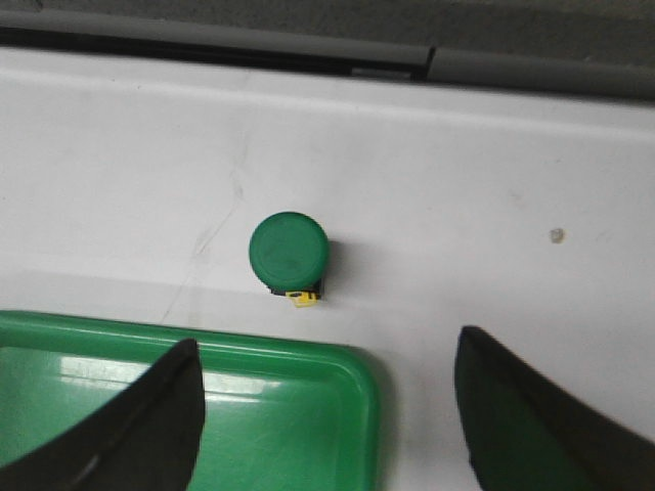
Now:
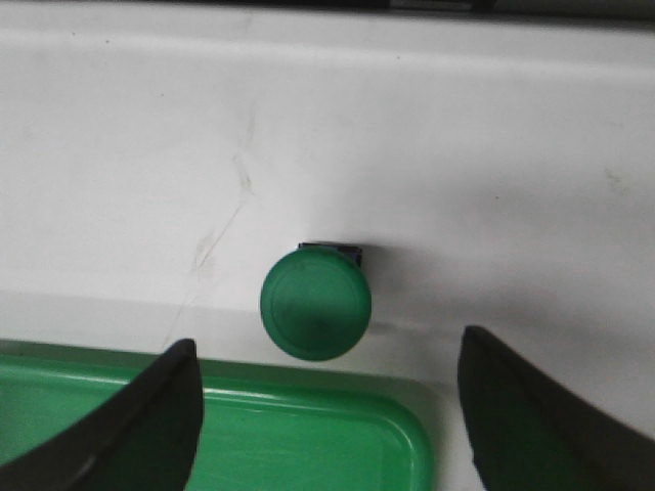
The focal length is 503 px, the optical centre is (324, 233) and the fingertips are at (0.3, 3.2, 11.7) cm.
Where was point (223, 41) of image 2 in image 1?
[227, 90]
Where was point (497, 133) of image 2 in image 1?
[430, 162]
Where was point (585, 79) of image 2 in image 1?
[491, 127]
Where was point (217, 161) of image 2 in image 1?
[217, 175]
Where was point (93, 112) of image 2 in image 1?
[123, 136]
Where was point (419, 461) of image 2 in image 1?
[367, 401]
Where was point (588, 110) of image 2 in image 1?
[495, 148]
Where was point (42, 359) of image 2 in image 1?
[64, 318]
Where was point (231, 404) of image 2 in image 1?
[218, 354]
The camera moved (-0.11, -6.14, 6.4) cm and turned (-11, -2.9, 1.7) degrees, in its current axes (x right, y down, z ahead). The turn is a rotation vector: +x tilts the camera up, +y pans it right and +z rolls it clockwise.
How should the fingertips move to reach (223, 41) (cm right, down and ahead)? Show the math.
Same point in image 1: (227, 90)
Lens distortion: small
With the camera's turn undone = (227, 90) rotated by (11, 2.9, -1.7) degrees = (241, -17)
Parallax in y = -17 − 41 = -58 px
Pixels from centre = -17 − 233 = -250 px
Depth = (focal length × move down − pixels from centre × move ahead) ÷ parallax = (503 × (-6.14) − (-250) × 6.4) ÷ (-58) = (-3088.42 − (-1600)) ÷ (-58) = -1488.42 ÷ (-58) = 25.7 cm
Right of the camera = (x − centre x) × depth ÷ focal length = (223 − 324) × 25.7 ÷ 503 = -5.2 cm
Down from the camera = (y − centre y) × depth ÷ focal length = (41 − 233) × 25.7 ÷ 503 = -9.8 cm
From the fingertips = (right, down, depth) − fingertips = (-5.2, -9.8, 25.7) − (0.3, 3.2, 11.7) = (-5.5, -13.0, 14.0) cm
If I closed now, would that point be between the fingertips? no
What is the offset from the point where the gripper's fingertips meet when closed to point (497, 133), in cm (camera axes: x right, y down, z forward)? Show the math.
Same point in image 1: (430, 162)
Lens distortion: small
With the camera's turn undone = (430, 162) rotated by (11, 2.9, -1.7) degrees = (459, 54)
Parallax in y = 54 − 133 = -79 px
Pixels from centre = 54 − 233 = -179 px
Depth = (focal length × move down − pixels from centre × move ahead) ÷ parallax = (503 × (-6.14) − (-179) × 6.4) ÷ (-79) = (-3088.42 − (-1145.6)) ÷ (-79) = -1942.82 ÷ (-79) = 24.6 cm
Right of the camera = (x − centre x) × depth ÷ focal length = (497 − 324) × 24.6 ÷ 503 = 8.5 cm
Down from the camera = (y − centre y) × depth ÷ focal length = (133 − 233) × 24.6 ÷ 503 = -4.9 cm
From the fingertips = (right, down, depth) − fingertips = (8.5, -4.9, 24.6) − (0.3, 3.2, 11.7) = (8.2, -8.1, 12.9) cm
If I closed now, would that point be between the fingertips? no
